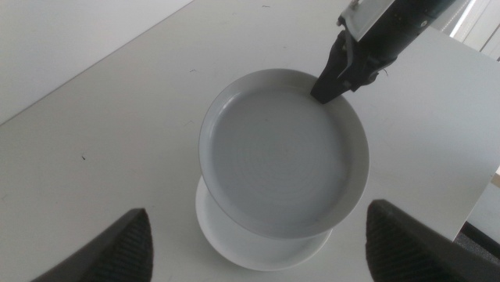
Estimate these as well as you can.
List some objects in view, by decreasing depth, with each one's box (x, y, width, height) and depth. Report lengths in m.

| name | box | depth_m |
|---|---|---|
| white plate | [196, 177, 135, 94] | 0.450 |
| white plate | [199, 70, 170, 169] | 0.383 |

